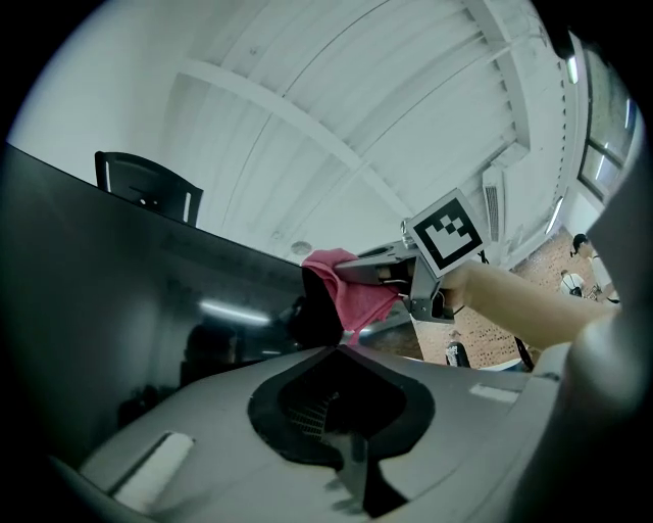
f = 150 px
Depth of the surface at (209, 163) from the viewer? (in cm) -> 96 cm
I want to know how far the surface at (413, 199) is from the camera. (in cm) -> 144 cm
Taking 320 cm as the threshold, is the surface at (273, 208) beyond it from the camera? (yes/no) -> no
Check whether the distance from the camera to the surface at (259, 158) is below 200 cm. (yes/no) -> yes
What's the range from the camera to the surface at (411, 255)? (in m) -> 0.15 m
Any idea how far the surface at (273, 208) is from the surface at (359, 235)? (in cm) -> 100 cm
